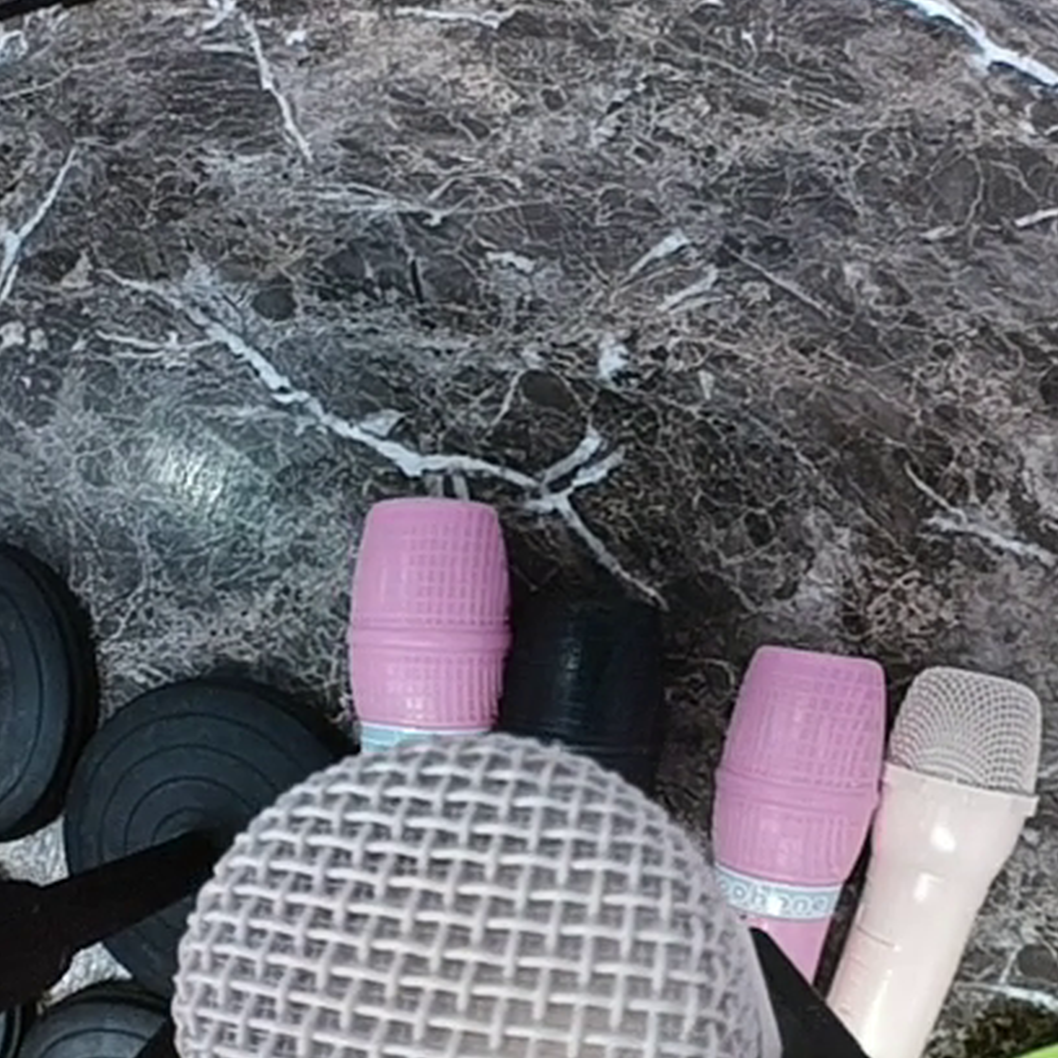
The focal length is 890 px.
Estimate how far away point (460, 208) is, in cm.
28.8
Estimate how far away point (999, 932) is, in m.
0.232
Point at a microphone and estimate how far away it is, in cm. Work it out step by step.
Pixel: (429, 587)
Endpoints: (350, 625), (506, 619)
Size in pixels = sqrt((506 - 350)^2 + (625 - 619)^2) = 156 px
True size: about 4.1 cm
Depth = focal length * true size / size in pixels = 890 * 4.1 / 156 = 23.4 cm
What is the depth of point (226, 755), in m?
0.249
